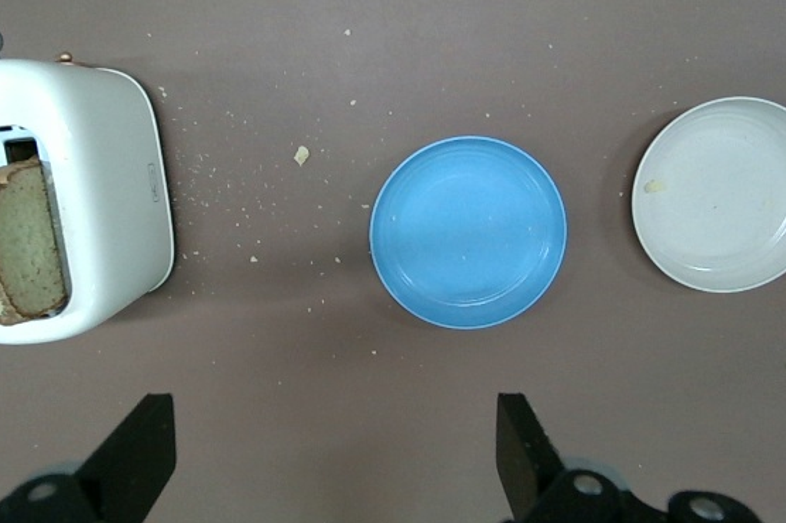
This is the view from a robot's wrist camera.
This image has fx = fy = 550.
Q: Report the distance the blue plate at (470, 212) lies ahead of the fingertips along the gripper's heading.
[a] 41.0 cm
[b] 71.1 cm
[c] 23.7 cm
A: a
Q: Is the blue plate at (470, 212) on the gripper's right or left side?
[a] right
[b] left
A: a
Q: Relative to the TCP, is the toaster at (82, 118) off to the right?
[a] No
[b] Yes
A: a
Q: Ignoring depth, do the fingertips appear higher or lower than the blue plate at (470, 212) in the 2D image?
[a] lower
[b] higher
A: a
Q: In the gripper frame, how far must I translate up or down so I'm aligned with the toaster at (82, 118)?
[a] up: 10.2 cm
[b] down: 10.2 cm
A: a
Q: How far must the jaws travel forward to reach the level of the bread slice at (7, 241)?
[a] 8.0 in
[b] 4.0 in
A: a
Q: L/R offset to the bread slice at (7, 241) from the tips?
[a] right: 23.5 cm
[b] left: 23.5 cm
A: b
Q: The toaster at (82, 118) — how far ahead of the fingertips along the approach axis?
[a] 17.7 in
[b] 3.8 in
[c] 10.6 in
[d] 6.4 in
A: c
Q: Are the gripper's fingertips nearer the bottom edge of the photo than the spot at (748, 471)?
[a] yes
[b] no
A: b
